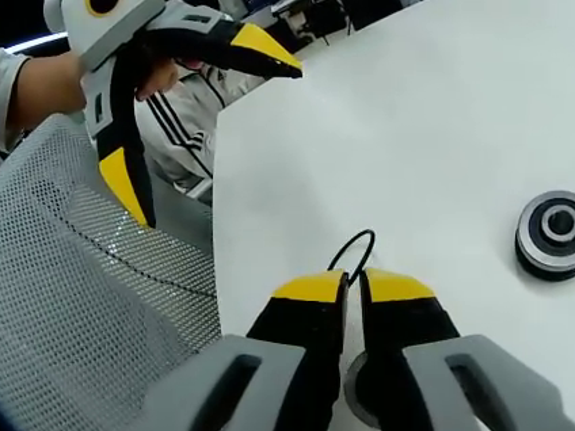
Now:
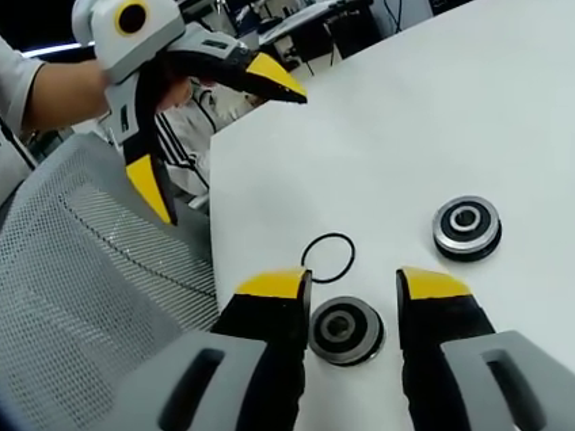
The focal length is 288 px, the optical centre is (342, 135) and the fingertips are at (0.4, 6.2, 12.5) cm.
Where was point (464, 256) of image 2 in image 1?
[551, 274]
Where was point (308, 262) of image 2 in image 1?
[341, 262]
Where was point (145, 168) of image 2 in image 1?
[119, 164]
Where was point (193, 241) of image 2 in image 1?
[191, 237]
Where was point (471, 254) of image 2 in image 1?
[562, 272]
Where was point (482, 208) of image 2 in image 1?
out of view
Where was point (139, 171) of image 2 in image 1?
[111, 167]
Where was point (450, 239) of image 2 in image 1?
[541, 250]
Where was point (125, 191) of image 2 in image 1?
[102, 187]
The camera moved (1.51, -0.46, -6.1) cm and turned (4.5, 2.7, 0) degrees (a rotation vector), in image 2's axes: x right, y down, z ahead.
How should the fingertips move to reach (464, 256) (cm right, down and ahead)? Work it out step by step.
Same point in image 1: (551, 274)
Lens distortion: too large to triangulate
Depth ≈ 14.6 cm
Right of the camera ≈ 7.0 cm
Down from the camera ≈ 7.1 cm
From the fingertips = (right, down, depth) − fingertips = (7.0, 7.1, 14.6) − (0.4, 6.2, 12.5) = (6.6, 0.9, 2.1) cm
Is that point where the fingertips would close? no
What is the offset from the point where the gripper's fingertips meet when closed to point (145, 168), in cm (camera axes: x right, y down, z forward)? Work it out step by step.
Same point in image 1: (119, 164)
Lens distortion: too large to triangulate
Depth ≈ 14.4 cm
Right of the camera ≈ -12.0 cm
Down from the camera ≈ 2.0 cm
From the fingertips = (right, down, depth) − fingertips = (-12.0, 2.0, 14.4) − (0.4, 6.2, 12.5) = (-12.4, -4.2, 1.9) cm
Is that point where the fingertips would close? no
